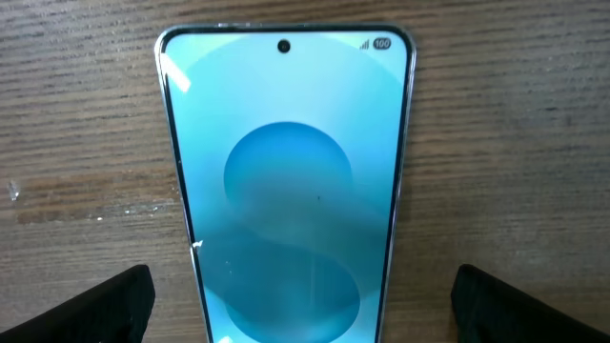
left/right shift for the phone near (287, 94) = left by 0.005 metres
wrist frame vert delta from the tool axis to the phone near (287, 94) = up by 0.052 metres
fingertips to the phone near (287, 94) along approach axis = 0.024 metres
